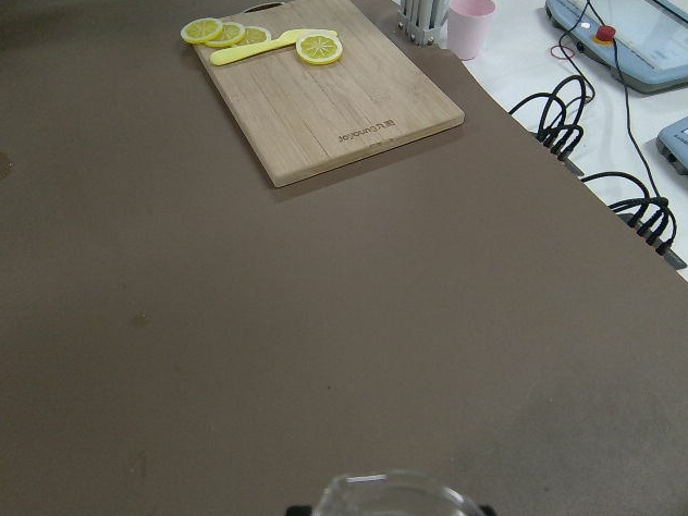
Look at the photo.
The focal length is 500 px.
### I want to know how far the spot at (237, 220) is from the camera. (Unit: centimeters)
around 50.6 centimeters

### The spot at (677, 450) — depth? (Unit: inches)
around 14.8 inches

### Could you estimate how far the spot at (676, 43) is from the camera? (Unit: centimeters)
around 84.6 centimeters

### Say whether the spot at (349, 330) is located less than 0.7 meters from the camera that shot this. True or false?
true

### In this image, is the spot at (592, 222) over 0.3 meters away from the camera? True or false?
true

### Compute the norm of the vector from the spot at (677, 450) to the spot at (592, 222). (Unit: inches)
around 8.8 inches

